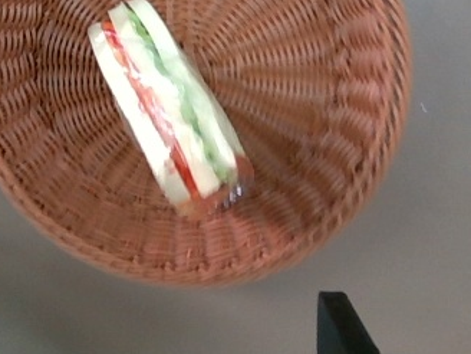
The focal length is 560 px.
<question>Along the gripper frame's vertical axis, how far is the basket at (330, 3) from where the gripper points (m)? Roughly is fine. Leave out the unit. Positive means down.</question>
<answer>-0.08</answer>
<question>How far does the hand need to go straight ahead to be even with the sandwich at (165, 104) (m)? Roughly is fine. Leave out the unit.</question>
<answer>0.18</answer>
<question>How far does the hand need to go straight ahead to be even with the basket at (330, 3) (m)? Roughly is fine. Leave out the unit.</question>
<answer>0.24</answer>
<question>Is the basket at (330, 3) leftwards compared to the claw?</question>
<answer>Nope</answer>
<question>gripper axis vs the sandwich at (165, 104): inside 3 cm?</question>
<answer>Yep</answer>
